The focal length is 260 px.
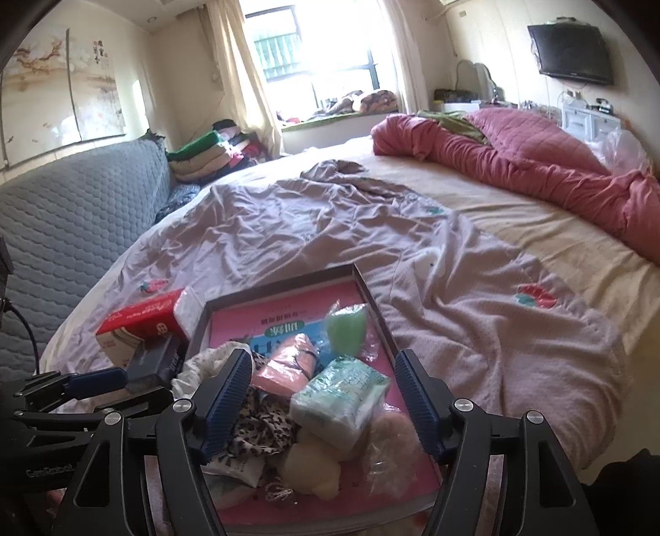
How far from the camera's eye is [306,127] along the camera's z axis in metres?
2.644

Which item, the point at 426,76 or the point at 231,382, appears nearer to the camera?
the point at 231,382

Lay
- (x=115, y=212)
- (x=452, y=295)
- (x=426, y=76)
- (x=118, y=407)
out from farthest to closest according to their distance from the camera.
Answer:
(x=426, y=76) > (x=115, y=212) > (x=452, y=295) > (x=118, y=407)

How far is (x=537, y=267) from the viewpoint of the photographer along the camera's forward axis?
278 mm

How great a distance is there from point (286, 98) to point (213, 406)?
372.0 cm

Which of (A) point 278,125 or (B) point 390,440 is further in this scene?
(A) point 278,125

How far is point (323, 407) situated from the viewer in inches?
5.77

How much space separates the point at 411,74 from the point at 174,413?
3305 millimetres

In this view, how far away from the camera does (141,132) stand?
1.505 m

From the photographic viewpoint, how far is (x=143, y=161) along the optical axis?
48.56 inches

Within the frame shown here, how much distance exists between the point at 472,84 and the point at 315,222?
3385mm

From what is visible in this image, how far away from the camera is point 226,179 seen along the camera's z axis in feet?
5.001

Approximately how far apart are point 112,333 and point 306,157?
4.568ft

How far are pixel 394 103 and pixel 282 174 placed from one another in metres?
2.310

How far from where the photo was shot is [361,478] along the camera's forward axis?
0.492ft

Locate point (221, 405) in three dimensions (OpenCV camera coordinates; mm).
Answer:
(-38, 47, 76)

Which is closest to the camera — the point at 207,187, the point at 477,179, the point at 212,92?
the point at 477,179

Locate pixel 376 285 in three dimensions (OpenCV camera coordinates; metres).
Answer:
(0.062, 0.023, 0.347)

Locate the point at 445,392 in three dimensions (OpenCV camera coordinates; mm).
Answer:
(42, 44, 79)

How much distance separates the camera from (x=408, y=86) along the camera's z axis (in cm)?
233.1

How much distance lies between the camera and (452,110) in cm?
227.0

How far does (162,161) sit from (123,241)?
2.870ft

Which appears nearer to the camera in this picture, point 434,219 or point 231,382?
point 231,382
